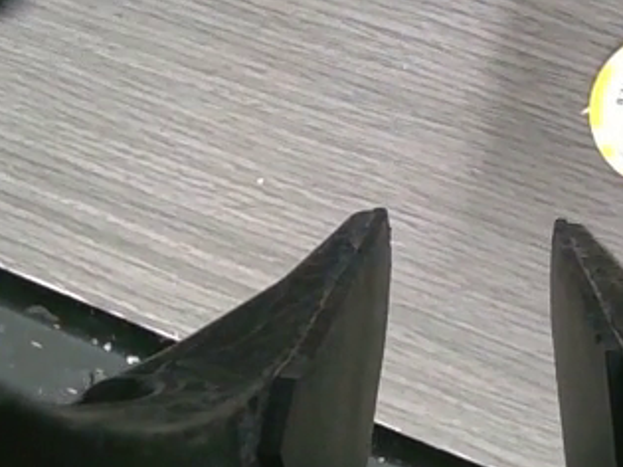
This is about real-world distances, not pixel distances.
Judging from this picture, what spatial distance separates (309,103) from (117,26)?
0.060 metres

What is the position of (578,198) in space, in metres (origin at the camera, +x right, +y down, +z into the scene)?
(0.069, -0.009, 0.214)

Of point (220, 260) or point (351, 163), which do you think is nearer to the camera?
point (351, 163)

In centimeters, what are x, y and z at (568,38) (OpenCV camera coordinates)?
(6.4, -4.8, 20.3)

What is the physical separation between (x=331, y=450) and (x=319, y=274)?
0.075 ft

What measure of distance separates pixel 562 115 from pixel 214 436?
0.551 feet

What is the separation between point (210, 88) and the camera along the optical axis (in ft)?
0.803

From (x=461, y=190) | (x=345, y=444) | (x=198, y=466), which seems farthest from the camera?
(x=461, y=190)

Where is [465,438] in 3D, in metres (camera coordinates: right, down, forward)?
(0.044, 0.058, 0.247)

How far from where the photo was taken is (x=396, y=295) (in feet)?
0.793

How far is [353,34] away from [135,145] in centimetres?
7.5

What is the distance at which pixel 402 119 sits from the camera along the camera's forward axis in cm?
22.6

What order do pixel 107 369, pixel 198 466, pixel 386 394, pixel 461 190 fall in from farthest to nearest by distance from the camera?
pixel 107 369, pixel 386 394, pixel 461 190, pixel 198 466

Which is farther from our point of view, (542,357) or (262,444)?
(542,357)

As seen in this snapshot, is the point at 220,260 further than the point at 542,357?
Yes

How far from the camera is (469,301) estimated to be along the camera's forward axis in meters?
0.234

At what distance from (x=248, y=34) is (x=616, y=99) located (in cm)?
10.0

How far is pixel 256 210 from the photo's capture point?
25.1 cm

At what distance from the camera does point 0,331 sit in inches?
11.68

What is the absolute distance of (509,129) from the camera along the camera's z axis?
21.5 cm

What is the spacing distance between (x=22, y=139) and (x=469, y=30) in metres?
0.140

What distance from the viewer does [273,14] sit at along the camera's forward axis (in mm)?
231

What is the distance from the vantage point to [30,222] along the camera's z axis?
11.07 inches
